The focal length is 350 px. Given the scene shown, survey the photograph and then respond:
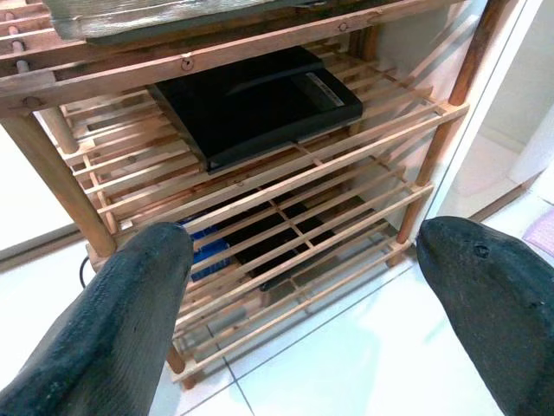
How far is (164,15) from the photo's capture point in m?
0.254

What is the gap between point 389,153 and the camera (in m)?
0.763

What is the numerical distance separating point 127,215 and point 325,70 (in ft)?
1.222

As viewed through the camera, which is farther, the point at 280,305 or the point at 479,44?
the point at 280,305

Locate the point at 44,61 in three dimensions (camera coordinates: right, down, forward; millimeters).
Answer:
(-193, -120, 283)

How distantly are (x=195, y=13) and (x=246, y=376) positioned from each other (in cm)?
67.4

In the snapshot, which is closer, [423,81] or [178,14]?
[178,14]

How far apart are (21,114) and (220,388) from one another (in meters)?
0.640

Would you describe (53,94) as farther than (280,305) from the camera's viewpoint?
No

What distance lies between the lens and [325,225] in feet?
2.123

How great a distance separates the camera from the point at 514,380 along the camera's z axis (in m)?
0.069

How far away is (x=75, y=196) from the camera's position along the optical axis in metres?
0.317

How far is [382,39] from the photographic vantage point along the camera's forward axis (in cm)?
67.5

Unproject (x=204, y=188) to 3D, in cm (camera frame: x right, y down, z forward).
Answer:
(-10.2, -2.5, 48.9)

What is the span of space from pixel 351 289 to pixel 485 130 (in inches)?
17.63

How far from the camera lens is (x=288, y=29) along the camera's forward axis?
1.003ft

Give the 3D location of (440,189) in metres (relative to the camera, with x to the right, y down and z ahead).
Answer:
(0.328, -0.034, 0.688)

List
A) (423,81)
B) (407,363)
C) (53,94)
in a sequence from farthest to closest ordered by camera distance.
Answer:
(407,363) → (423,81) → (53,94)

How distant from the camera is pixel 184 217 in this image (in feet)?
1.396

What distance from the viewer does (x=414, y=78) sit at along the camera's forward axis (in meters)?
0.631

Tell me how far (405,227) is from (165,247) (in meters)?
0.758

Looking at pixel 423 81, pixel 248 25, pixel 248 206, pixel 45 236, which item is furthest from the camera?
pixel 45 236

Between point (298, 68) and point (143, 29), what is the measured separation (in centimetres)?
32.4
